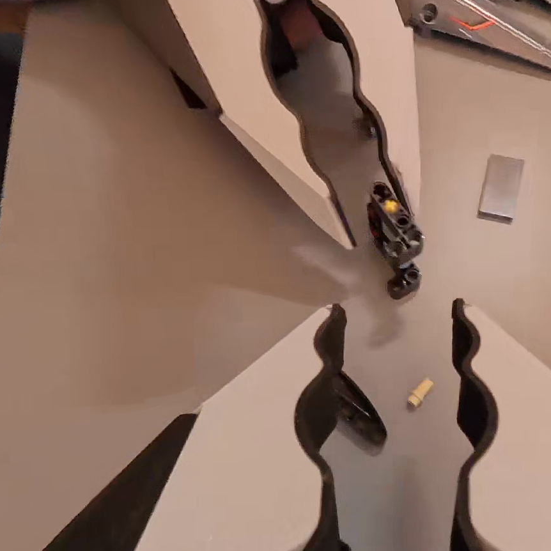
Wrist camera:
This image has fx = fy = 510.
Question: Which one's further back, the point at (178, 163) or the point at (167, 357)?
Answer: point at (178, 163)

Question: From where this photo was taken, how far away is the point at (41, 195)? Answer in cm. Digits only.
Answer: 27.9

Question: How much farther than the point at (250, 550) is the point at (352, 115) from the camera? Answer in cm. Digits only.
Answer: 19.8

